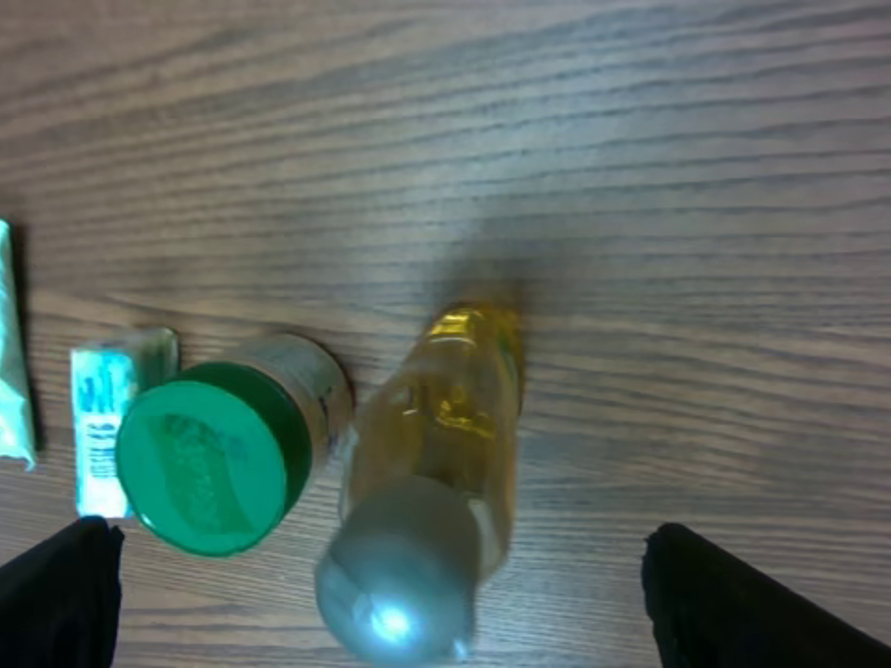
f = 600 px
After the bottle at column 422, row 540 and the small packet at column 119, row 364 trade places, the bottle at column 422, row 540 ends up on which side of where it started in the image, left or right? left
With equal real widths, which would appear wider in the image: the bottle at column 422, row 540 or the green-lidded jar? the bottle
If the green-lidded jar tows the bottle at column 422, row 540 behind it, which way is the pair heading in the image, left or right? left
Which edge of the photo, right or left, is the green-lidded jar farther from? right
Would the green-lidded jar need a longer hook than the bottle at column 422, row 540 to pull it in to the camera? yes
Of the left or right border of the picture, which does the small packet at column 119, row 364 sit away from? right
